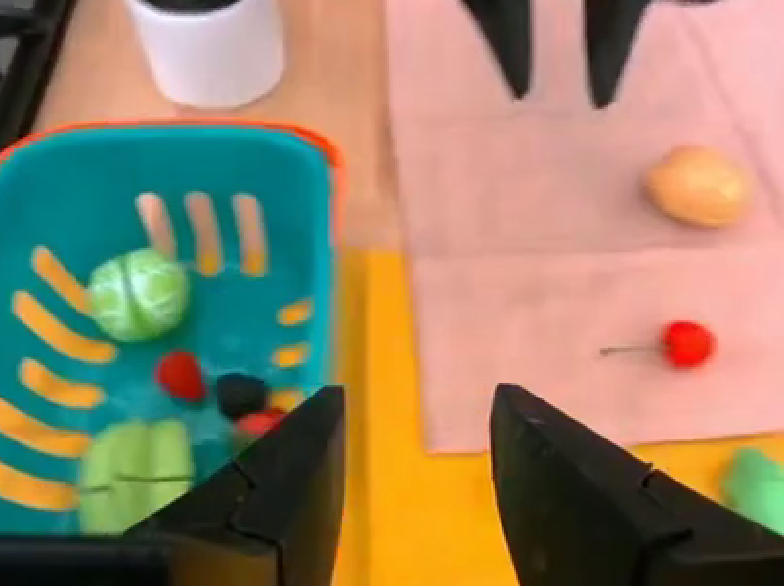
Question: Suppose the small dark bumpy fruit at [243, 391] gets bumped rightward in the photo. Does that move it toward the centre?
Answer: yes

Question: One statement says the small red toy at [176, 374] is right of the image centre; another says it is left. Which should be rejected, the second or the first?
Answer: the first

